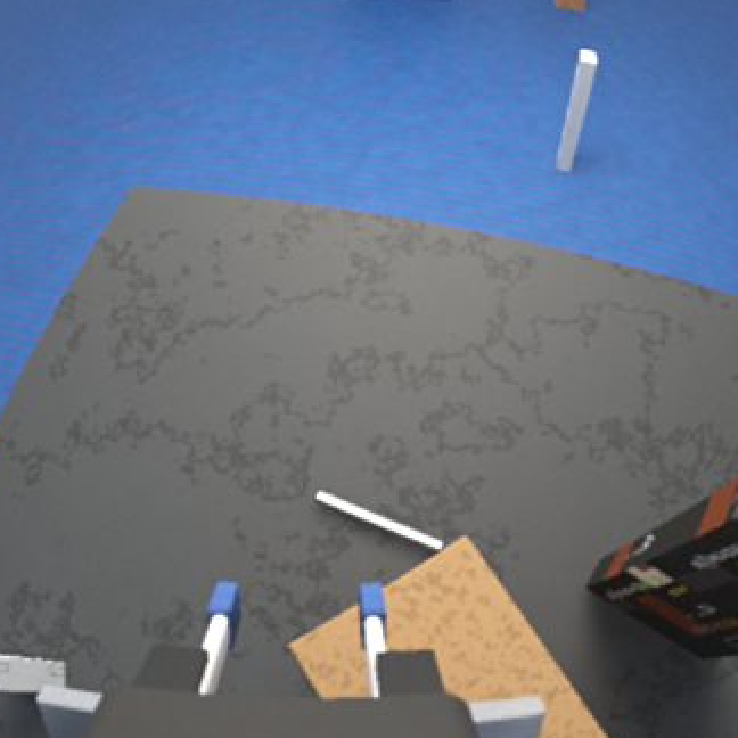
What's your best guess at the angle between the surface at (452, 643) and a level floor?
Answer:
0 deg
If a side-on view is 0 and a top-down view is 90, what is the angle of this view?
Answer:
61 deg
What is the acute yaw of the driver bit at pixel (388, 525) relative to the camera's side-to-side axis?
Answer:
24 deg
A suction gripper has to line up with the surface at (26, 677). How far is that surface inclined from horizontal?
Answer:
90 deg
